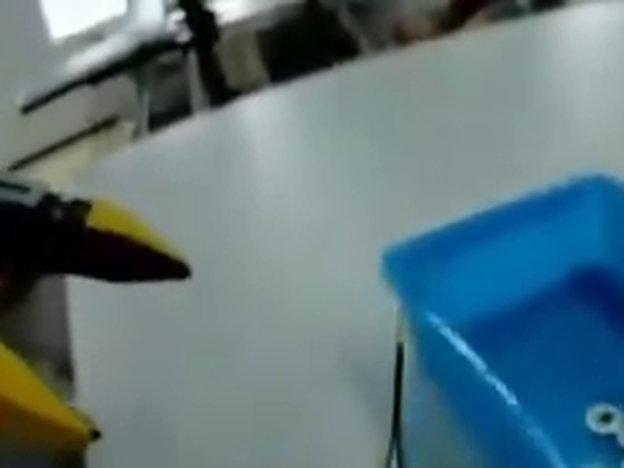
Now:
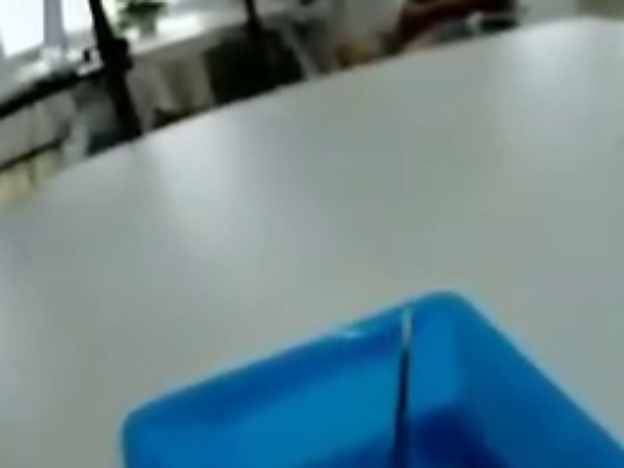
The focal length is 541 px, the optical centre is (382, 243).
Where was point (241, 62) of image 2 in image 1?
[294, 42]
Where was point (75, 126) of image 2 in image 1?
[135, 105]
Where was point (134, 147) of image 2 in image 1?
[240, 105]
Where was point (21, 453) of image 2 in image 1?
[219, 334]
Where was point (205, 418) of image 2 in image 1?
[437, 258]
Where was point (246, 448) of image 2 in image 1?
[459, 288]
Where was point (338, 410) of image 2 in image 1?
[524, 260]
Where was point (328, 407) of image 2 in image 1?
[518, 257]
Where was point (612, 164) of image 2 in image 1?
out of view
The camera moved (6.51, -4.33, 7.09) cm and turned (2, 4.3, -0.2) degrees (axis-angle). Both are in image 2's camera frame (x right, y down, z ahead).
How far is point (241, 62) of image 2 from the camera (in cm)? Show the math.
In image 1: (294, 42)
Lens distortion: too large to triangulate
Depth ≈ 230.6 cm
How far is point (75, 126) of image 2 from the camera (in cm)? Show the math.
In image 1: (135, 105)
Lens distortion: too large to triangulate
Depth ≈ 197.2 cm
